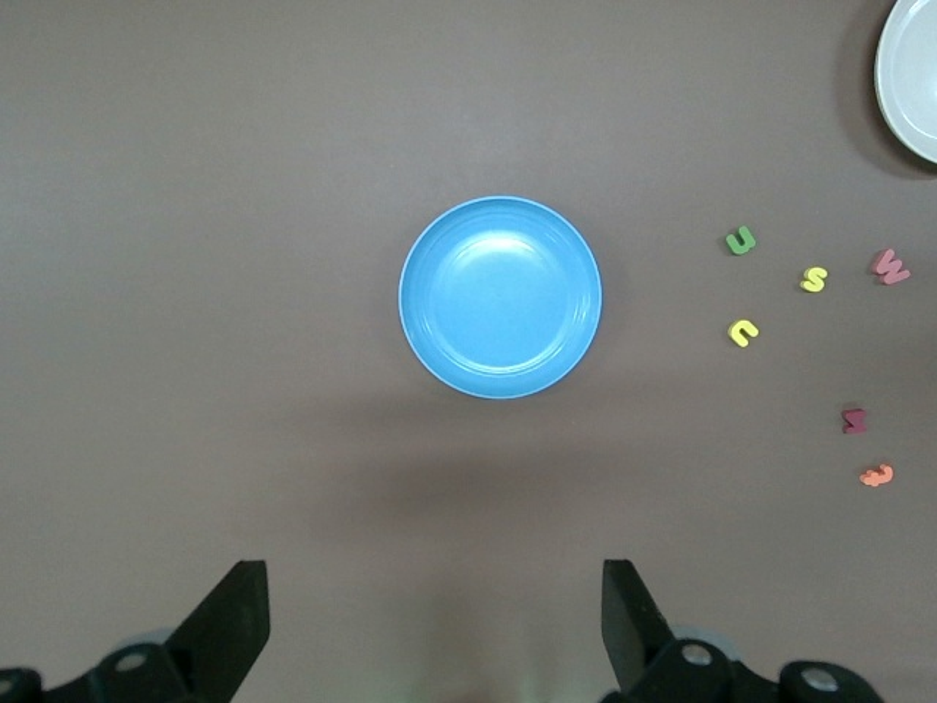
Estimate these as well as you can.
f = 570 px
Does the hand have to go higher or lower in its camera image to point at the round mid-blue plate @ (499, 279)? up
hmm, the round mid-blue plate... left of my hand or right? right
How far forward until the jaws are level with the round mid-blue plate? Use millimeters. No need to be exact. 414mm
